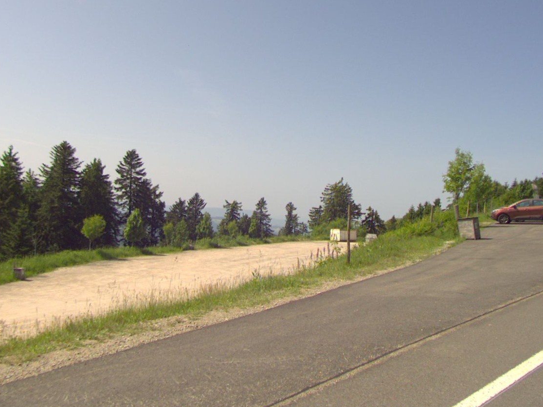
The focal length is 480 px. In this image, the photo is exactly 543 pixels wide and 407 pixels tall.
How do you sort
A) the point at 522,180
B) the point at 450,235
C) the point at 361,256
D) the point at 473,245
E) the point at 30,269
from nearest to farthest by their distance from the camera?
the point at 361,256
the point at 473,245
the point at 450,235
the point at 30,269
the point at 522,180

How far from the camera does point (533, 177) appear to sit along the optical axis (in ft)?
244

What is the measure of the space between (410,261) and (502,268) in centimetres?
259

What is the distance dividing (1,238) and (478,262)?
6928 centimetres

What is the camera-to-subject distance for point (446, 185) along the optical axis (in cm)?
3147

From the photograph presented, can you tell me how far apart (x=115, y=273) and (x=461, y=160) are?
3060 centimetres

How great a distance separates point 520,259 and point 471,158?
19.5 metres

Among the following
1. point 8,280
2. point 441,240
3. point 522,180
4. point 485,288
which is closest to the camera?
point 485,288

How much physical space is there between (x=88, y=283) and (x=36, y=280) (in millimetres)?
4327

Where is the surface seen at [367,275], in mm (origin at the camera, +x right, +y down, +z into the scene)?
(2128, 1567, 11148)

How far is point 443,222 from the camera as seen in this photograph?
25879 millimetres

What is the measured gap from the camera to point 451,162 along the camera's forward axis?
3176cm

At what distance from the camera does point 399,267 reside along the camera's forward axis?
496 inches

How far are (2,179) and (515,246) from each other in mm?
66996

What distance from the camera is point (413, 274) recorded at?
10799 millimetres

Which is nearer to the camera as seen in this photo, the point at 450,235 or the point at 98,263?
the point at 450,235

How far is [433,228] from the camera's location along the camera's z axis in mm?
22850

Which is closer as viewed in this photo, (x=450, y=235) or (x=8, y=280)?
(x=450, y=235)

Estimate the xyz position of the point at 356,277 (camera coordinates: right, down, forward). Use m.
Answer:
(1.85, 1.59, 10.92)

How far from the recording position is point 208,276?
148ft

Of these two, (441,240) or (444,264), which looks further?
(441,240)

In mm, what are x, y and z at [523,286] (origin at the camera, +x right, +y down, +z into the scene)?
(4472, 1424, 9113)

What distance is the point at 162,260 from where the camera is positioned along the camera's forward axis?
54921mm
